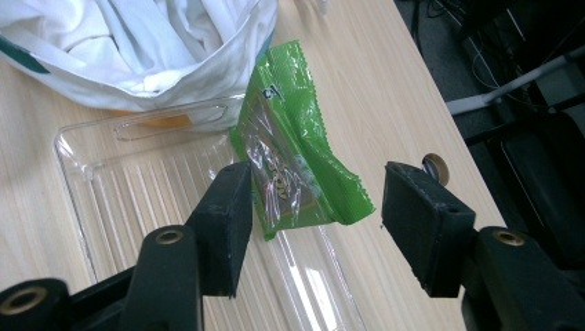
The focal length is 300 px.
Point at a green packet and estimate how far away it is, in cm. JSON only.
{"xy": [309, 192], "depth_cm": 18.1}
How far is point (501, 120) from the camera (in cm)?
149.5
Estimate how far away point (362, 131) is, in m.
0.379
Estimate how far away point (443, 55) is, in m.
1.476
